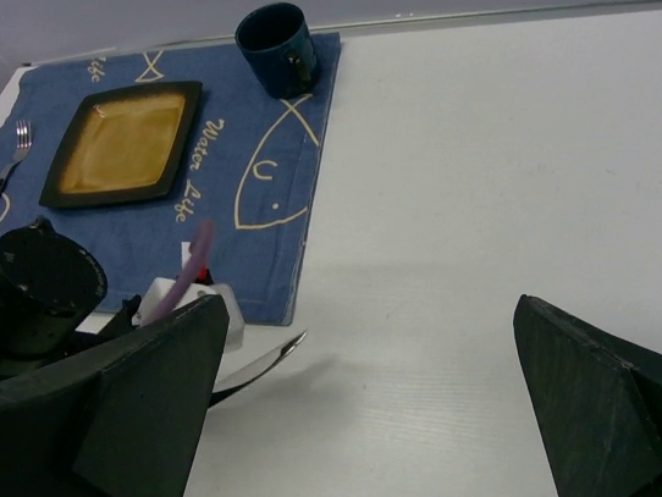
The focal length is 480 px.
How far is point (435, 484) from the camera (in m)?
0.375
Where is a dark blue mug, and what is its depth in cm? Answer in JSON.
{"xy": [293, 59], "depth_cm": 57.2}
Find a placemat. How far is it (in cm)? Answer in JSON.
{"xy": [247, 175], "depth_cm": 57.3}
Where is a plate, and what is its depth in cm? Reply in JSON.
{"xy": [120, 150], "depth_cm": 64.3}
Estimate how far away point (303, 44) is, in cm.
57.4
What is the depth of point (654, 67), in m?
0.529
